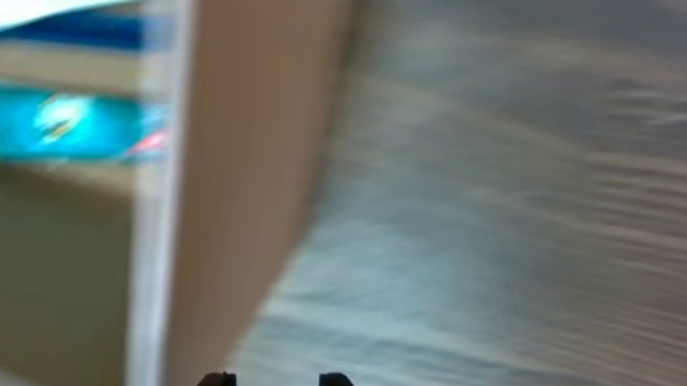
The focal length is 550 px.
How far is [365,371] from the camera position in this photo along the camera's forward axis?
201mm

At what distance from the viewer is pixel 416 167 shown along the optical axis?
0.168 m

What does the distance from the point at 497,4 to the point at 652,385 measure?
12.2 centimetres

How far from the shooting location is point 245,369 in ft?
0.703

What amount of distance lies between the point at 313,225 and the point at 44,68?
0.360 feet

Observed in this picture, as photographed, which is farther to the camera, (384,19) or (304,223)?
(304,223)

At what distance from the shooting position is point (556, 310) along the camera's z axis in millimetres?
175

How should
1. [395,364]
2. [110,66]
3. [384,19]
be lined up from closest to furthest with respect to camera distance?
[384,19], [110,66], [395,364]

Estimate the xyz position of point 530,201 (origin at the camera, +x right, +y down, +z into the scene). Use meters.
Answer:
(0.052, 0.003, 0.164)

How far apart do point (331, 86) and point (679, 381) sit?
0.135 metres

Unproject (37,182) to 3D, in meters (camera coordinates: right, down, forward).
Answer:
(-0.114, -0.004, 0.191)

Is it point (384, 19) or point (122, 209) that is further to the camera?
point (122, 209)

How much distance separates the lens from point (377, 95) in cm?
16.2

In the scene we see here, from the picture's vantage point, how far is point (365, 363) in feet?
0.653

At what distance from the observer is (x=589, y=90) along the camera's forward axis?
0.494ft

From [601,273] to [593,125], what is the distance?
0.145 feet

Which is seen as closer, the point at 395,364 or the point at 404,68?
the point at 404,68

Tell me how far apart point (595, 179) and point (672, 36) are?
0.039 m

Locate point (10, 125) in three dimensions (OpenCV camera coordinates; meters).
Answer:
(-0.108, -0.022, 0.165)

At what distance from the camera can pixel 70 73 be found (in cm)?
18.0

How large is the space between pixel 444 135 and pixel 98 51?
0.375 feet

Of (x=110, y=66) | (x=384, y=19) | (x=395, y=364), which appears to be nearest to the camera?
(x=384, y=19)

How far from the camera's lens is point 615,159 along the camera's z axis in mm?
155
